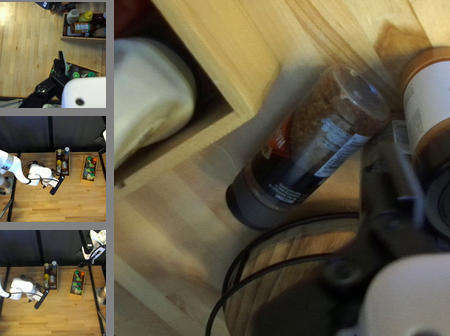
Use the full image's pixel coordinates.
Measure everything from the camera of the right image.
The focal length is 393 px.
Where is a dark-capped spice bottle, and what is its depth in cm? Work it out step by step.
Pixel: (313, 149)
Endpoints: (281, 125), (335, 170)
Size in pixels = sqrt((335 - 281)^2 + (170 - 125)^2) = 70 px
True size: about 4.0 cm
Depth = focal length * true size / size in pixels = 393 * 4.0 / 70 = 22.5 cm
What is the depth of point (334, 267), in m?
0.102
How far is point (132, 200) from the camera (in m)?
0.309
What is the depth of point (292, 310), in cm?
9.6
